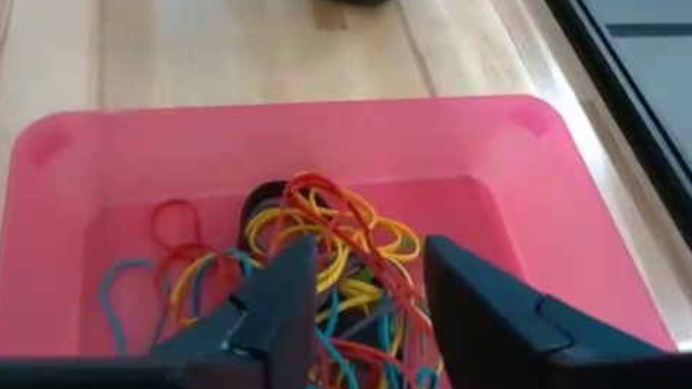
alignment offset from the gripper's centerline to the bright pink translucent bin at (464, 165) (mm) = right: 67 and down: 40
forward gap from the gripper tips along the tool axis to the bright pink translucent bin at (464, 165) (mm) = 180
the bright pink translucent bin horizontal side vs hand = right
